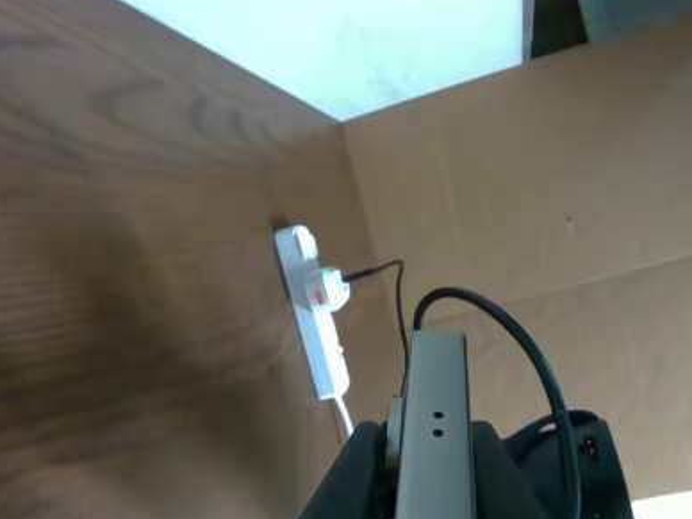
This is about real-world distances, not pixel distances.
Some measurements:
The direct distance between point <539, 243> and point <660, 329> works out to 0.256 meters.
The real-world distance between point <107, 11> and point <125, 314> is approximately 0.254 meters.
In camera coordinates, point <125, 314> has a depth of 0.427 meters.
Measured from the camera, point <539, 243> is 1.002 meters away.
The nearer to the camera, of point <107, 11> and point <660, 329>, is point <107, 11>.
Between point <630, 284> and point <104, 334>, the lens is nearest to point <104, 334>.
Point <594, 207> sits 0.966 meters from the camera.
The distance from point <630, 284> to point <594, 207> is 0.148 meters.
